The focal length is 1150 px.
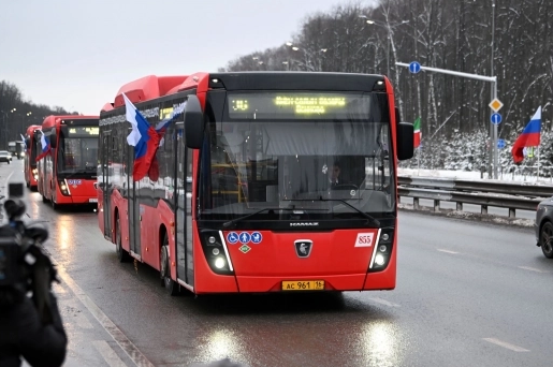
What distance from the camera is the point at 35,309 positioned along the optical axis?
4.15 meters

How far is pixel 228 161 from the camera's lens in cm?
1231

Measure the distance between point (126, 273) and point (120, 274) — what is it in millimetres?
195

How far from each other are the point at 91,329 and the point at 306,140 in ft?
10.0

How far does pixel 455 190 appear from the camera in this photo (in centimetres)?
3496

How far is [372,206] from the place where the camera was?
12.6 metres

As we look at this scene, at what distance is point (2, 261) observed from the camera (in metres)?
3.93

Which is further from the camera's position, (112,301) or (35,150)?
(35,150)

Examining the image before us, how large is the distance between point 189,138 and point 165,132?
9.70ft

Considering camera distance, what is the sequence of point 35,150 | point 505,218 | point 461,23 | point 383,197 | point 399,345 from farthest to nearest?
point 461,23 → point 35,150 → point 505,218 → point 383,197 → point 399,345

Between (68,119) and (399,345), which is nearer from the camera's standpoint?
(399,345)

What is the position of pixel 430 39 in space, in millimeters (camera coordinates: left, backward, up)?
(-10424, -77809, 9803)

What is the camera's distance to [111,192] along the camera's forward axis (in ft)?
64.5

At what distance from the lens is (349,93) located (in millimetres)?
12711

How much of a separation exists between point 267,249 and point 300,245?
36 centimetres

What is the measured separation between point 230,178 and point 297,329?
6.05ft

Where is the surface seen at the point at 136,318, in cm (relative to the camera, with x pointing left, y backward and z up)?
(152, -1248, -147)

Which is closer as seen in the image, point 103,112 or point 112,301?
point 112,301

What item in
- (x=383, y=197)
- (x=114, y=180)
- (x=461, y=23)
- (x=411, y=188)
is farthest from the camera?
(x=461, y=23)

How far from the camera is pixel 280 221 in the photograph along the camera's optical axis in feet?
40.3

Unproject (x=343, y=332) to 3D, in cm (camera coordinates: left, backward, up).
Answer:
(-66, -1138, -148)

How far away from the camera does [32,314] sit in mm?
4079

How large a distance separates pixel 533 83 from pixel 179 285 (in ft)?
184
